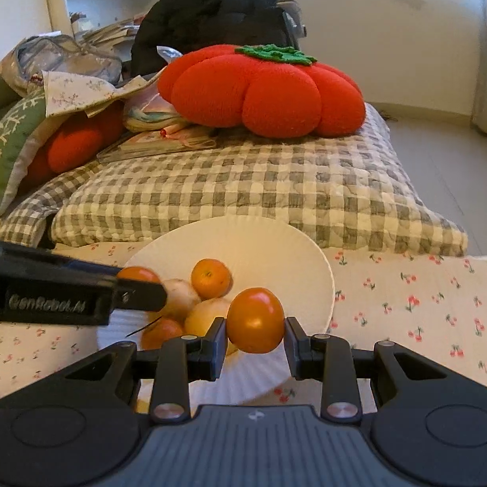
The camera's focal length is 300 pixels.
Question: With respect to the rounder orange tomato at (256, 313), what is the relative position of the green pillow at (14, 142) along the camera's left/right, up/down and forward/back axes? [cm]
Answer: left by 46.6 cm, up by 24.7 cm and forward by 26.0 cm

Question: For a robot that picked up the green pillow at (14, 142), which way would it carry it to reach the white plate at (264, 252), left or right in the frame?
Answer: right

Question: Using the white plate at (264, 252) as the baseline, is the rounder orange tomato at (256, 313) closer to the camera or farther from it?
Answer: closer

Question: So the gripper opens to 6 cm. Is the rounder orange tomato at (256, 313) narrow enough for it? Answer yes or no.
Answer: yes

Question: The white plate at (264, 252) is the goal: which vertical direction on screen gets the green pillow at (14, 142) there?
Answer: down

